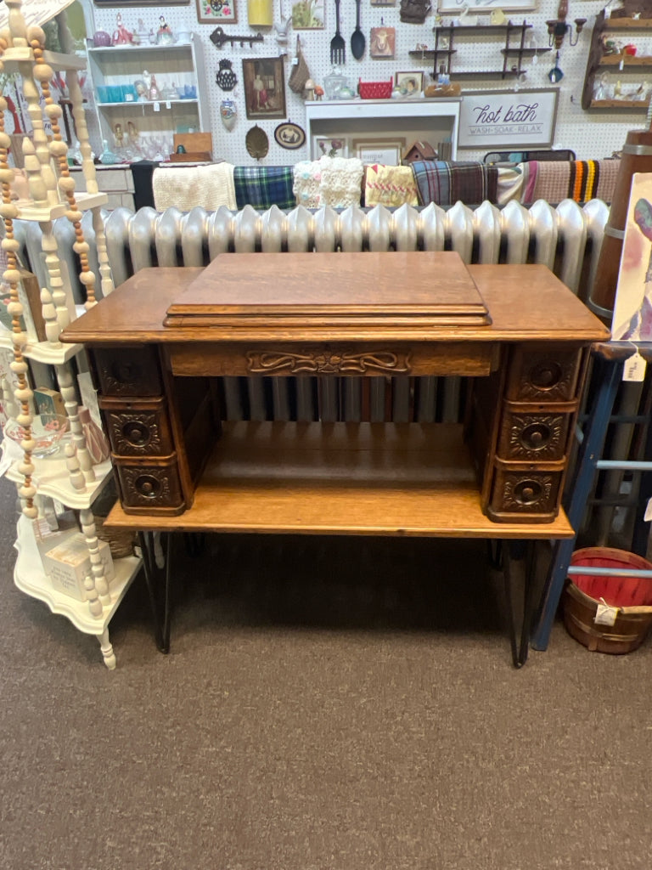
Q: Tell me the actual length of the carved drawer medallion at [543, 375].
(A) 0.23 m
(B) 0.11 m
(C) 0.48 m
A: (B)
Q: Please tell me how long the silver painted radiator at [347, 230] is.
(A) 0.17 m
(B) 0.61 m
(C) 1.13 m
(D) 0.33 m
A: (C)
